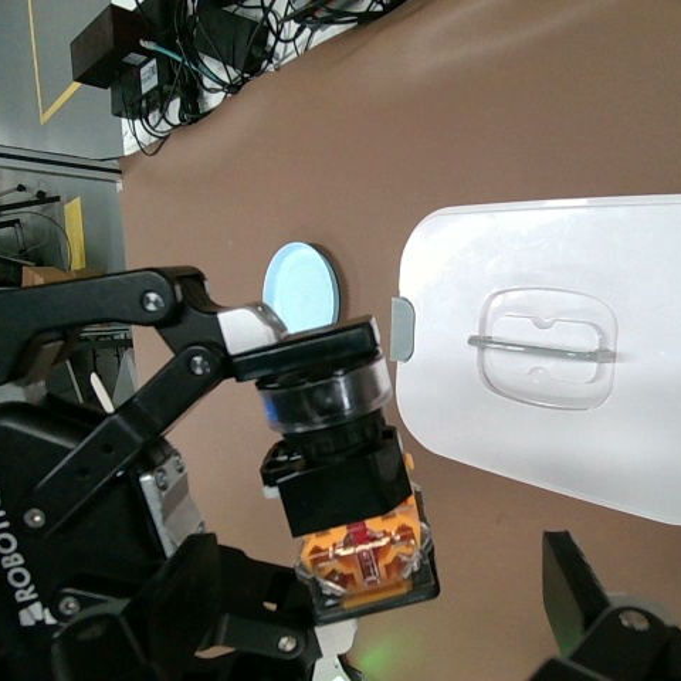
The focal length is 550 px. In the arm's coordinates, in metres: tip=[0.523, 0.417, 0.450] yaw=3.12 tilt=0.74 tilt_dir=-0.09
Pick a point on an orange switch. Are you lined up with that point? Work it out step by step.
Orange switch: at (365, 558)
Where the gripper would land, going straight down: (381, 542)
Gap right in the image ≈ 0.011 m (as if seen from straight overhead; perspective puts the point's pixel left of the landing spot)
Gap up in the image ≈ 0.004 m
Image right, in the arm's axes = (cos(yaw), sin(yaw)) = (cos(3.12), sin(3.12)) = (-1.000, 0.022)
Image up, in the arm's axes = (-sin(yaw), cos(yaw)) = (-0.022, -1.000)
Move = gap right × image right + gap up × image up = 0.011 × (-1.000, 0.022) + 0.004 × (-0.022, -1.000) = (-0.011, -0.004) m
Target = tip + move = (0.523, 0.417) + (-0.011, -0.004) = (0.512, 0.413) m
Length of the move = √((-0.011)² + (-0.004)²) = 0.012 m
Lined up (within 0.02 m)? 0.012 < 0.02, so yes
